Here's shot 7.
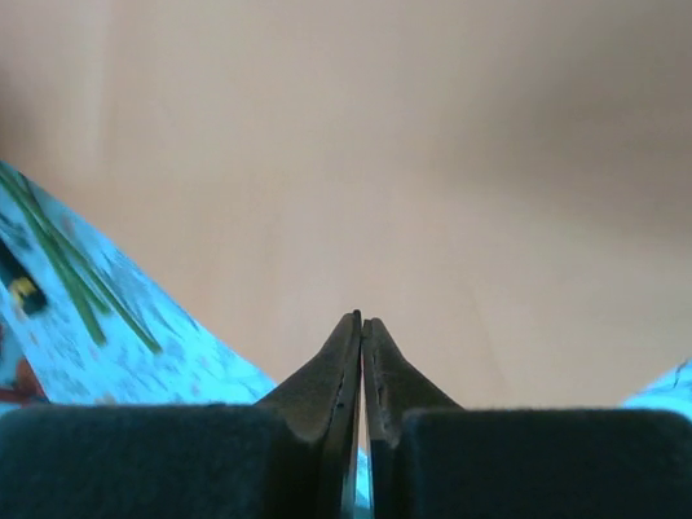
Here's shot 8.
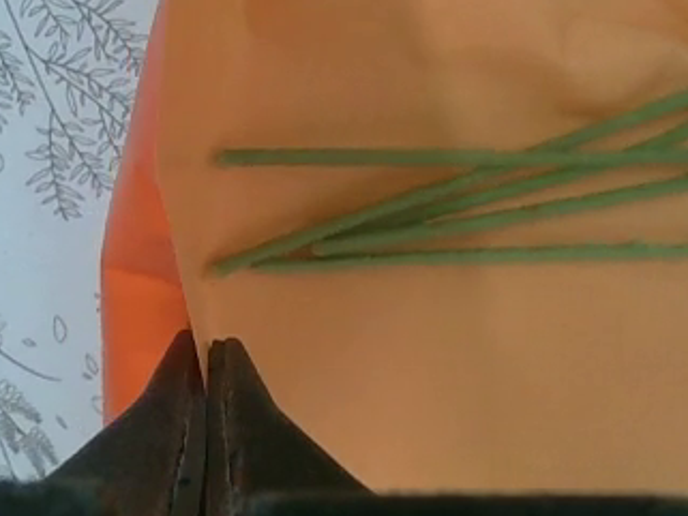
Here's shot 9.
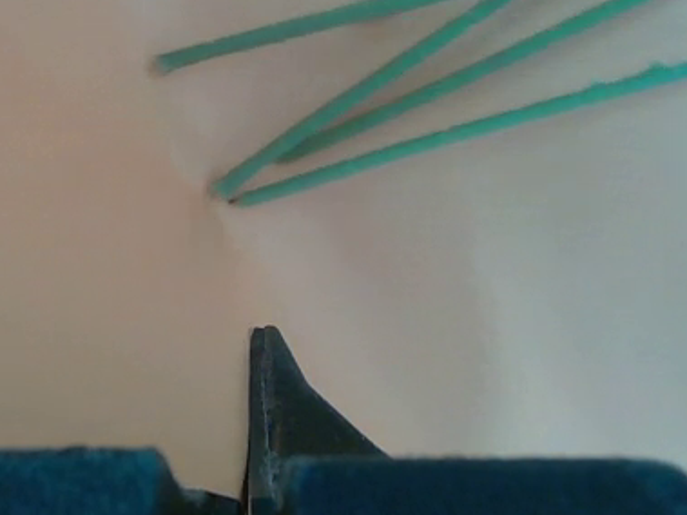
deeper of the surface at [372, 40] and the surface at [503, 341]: surface at [503, 341]
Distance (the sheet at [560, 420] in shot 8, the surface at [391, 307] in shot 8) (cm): 7.7
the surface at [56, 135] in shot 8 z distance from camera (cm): 26.3
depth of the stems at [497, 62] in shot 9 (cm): 23.5
